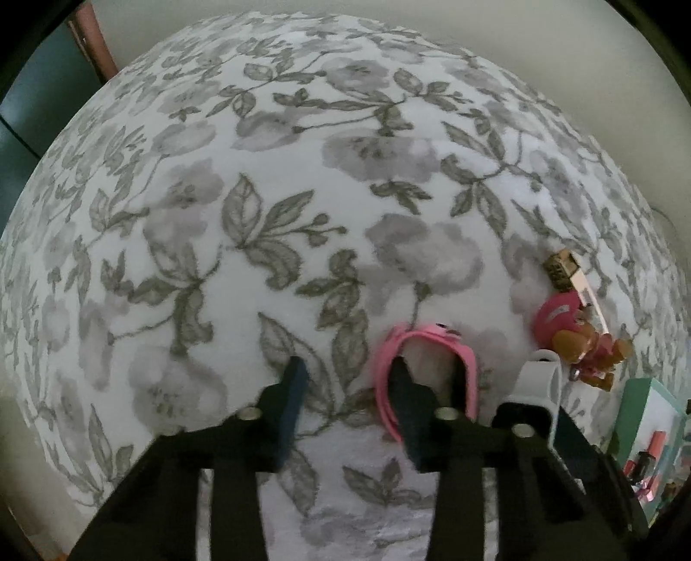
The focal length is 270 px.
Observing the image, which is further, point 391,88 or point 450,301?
point 391,88

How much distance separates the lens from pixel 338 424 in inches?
4.66

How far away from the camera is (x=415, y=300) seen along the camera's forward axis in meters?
0.133

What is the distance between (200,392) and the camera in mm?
118

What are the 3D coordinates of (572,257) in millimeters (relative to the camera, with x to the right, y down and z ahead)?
(147, -25, 124)

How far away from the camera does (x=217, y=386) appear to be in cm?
12.0

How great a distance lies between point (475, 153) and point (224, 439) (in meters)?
0.220

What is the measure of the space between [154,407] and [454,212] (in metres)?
0.212

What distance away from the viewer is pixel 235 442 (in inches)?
2.56

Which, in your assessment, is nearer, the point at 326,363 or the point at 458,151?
the point at 326,363

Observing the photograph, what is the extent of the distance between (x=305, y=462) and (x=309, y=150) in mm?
182

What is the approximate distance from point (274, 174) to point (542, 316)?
177mm

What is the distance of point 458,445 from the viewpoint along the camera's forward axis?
0.064m

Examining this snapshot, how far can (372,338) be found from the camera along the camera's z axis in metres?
0.129

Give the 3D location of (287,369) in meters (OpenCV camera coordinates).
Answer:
(-0.024, 0.031, 0.108)

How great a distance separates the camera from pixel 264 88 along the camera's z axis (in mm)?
172

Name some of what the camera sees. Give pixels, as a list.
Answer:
- pink watch band [426, 341]

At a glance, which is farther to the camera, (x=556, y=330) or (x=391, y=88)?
(x=391, y=88)
